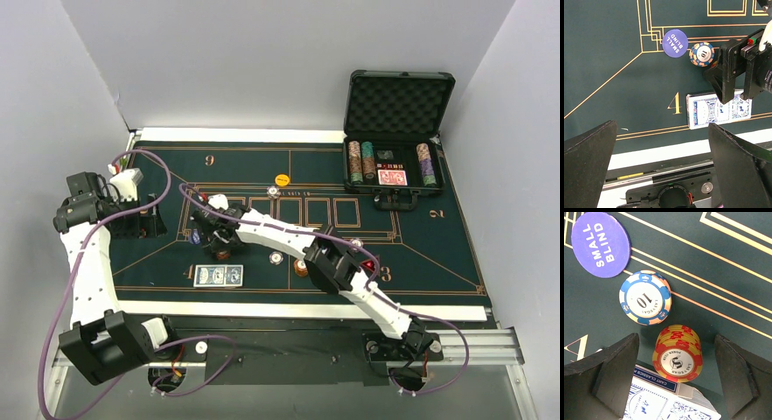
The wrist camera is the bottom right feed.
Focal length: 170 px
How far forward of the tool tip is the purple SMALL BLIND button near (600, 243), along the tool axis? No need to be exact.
~4 cm
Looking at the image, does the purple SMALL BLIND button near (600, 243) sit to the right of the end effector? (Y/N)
N
